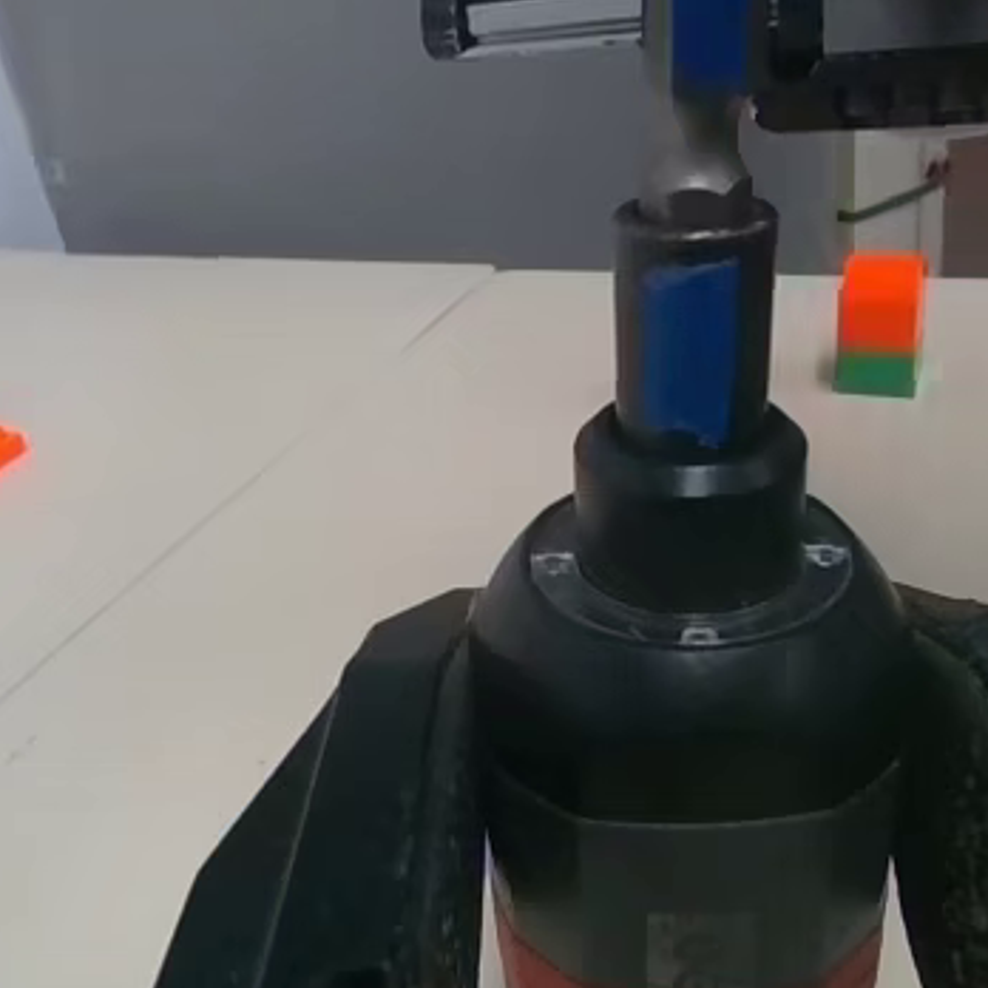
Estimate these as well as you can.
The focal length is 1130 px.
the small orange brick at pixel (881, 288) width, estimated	3.2 cm
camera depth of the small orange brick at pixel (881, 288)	46.2 cm
